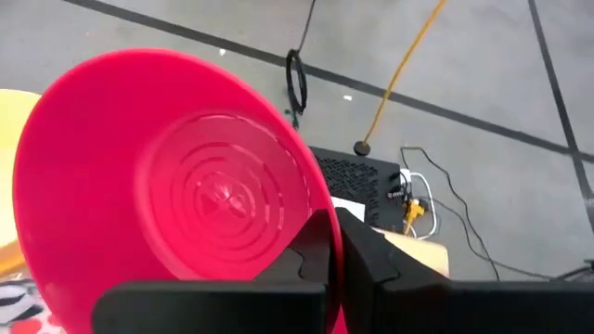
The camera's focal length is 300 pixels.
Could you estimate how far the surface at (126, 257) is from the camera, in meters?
About 0.140 m.
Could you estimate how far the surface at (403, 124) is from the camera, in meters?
About 1.577 m.
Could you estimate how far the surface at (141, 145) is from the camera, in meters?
About 0.136 m.
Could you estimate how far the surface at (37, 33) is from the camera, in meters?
About 1.395 m.
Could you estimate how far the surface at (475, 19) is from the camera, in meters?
About 2.191 m.
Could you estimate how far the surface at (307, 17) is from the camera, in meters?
About 1.871 m.
